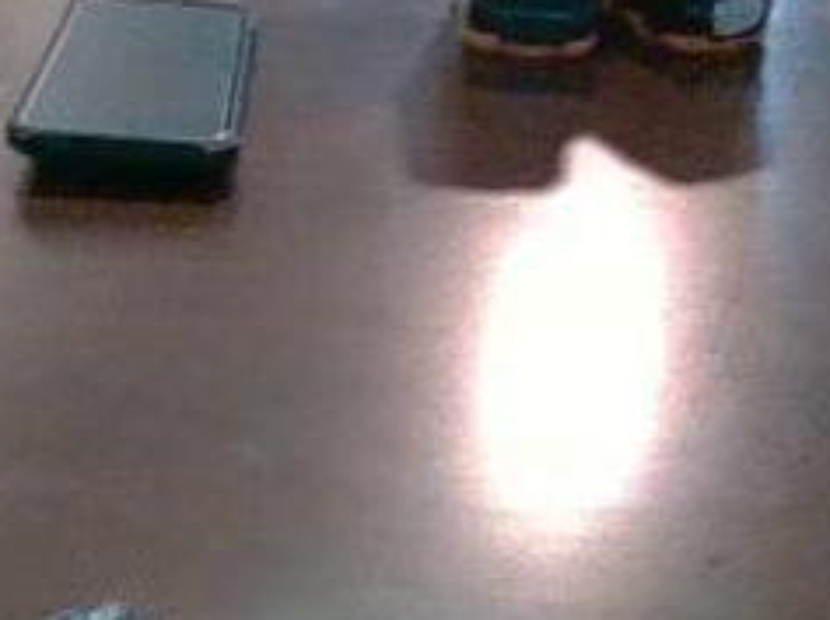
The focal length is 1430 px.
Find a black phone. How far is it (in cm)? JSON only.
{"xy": [134, 89], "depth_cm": 48.2}
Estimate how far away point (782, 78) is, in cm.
56.0
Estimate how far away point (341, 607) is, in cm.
29.8
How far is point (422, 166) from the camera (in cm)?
48.1
